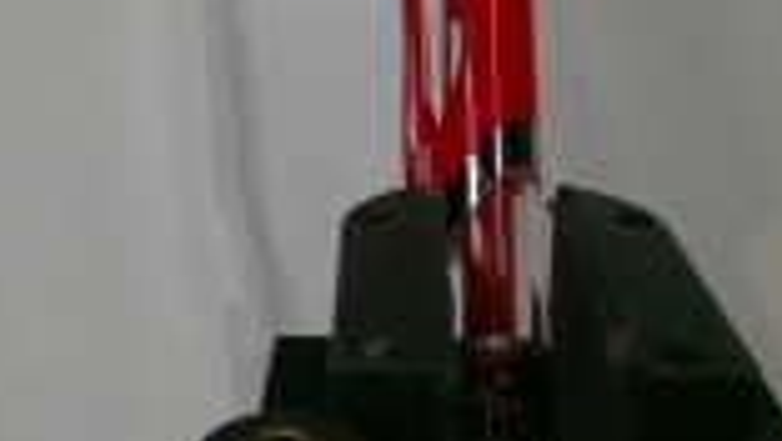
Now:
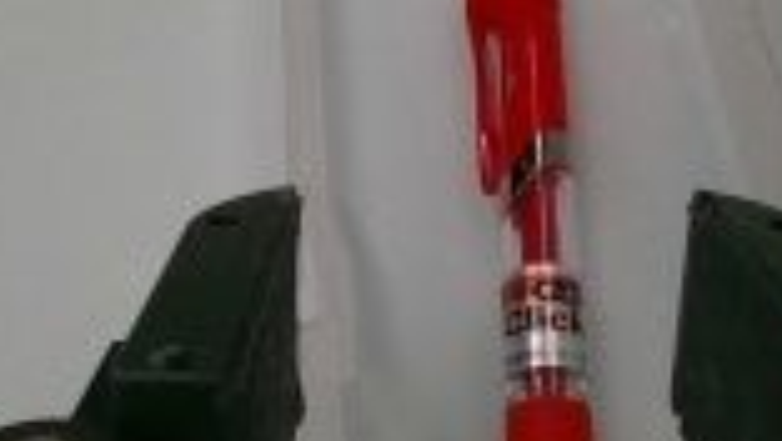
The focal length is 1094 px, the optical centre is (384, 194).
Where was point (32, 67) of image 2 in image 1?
out of view
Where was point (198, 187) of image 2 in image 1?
[141, 220]
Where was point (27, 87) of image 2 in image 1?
out of view
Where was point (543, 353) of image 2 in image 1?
hidden
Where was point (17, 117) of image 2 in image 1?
out of view
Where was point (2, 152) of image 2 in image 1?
out of view
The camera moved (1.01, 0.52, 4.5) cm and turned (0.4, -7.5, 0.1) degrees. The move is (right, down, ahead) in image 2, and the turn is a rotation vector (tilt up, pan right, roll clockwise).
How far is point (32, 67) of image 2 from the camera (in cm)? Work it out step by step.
Match in image 1: out of view, so can't triangulate
Estimated depth ≈ 20.3 cm
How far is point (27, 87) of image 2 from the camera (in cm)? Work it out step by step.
Match in image 1: out of view, so can't triangulate
Estimated depth ≈ 20.1 cm
